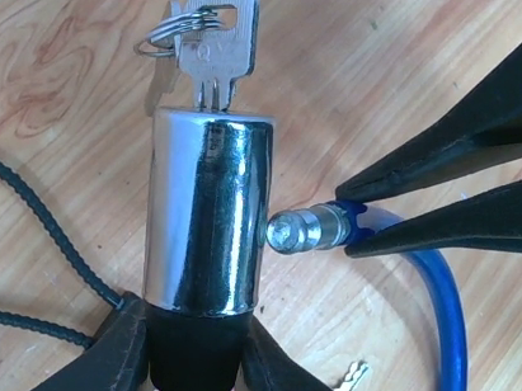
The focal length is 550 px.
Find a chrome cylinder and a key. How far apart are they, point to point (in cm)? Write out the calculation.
Chrome cylinder: pixel (210, 182), depth ≈ 10.2 cm
Key: pixel (217, 52), depth ≈ 10.6 cm
Offset across the image ≈ 2.6 cm
Depth offset = 10.6 - 10.2 = 0.4 cm
Total distance = √(offset across the image² + depth offset²) = √(2.6² + 0.4²) = 2.6 cm
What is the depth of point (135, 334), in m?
0.118
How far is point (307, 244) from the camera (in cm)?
13.0
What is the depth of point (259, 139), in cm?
10.3
